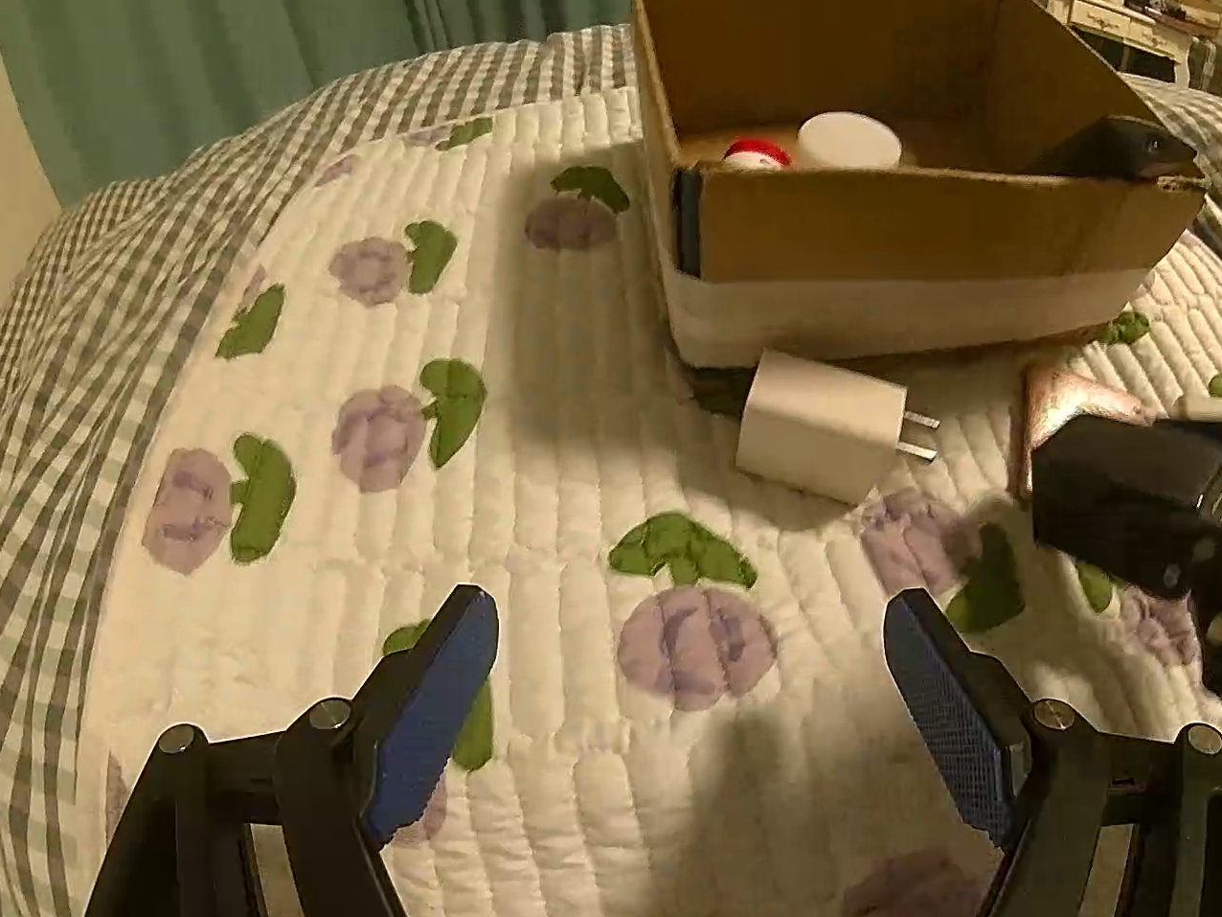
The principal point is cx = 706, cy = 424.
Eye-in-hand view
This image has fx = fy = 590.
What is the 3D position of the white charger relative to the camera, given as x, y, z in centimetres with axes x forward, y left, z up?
(18.2, -4.2, 0.1)

